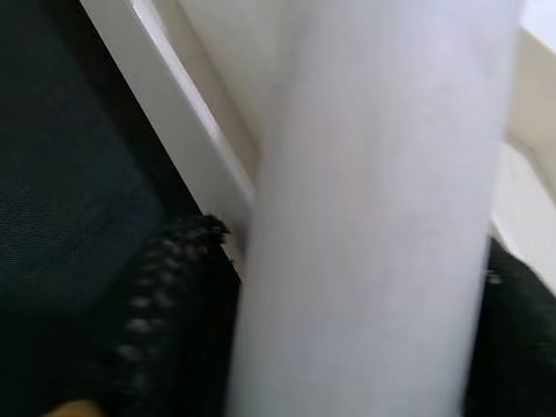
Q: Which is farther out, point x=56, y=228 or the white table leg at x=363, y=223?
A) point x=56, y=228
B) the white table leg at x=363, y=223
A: A)
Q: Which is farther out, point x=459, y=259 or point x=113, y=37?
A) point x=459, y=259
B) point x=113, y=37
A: B)
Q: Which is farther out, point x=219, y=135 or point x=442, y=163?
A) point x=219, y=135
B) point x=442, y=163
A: A)
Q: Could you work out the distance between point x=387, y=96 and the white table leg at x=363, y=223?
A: 1.7 centimeters
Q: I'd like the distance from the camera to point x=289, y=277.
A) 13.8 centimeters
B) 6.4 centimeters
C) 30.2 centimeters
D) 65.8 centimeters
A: B)
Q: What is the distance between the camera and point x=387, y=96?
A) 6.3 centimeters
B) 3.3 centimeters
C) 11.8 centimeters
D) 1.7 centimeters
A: A)
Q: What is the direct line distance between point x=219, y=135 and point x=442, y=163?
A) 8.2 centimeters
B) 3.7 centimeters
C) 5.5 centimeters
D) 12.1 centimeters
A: C)
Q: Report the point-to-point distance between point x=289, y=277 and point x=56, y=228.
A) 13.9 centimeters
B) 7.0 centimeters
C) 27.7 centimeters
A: B)
